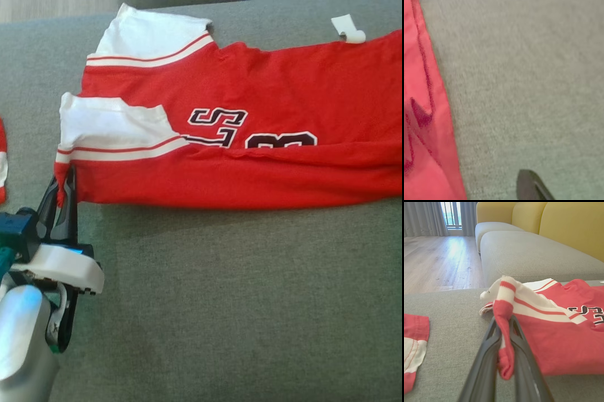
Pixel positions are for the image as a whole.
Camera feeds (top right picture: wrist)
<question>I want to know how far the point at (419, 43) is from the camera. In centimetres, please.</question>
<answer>It's roughly 18.2 cm from the lens.</answer>
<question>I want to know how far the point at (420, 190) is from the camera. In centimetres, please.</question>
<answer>It's roughly 10.6 cm from the lens.</answer>
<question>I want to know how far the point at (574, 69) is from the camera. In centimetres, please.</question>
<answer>It's roughly 18.5 cm from the lens.</answer>
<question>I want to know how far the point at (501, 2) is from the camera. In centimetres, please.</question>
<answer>It's roughly 23.5 cm from the lens.</answer>
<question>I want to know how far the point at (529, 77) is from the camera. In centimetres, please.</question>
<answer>It's roughly 17.9 cm from the lens.</answer>
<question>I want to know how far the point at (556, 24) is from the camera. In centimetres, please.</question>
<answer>It's roughly 21.7 cm from the lens.</answer>
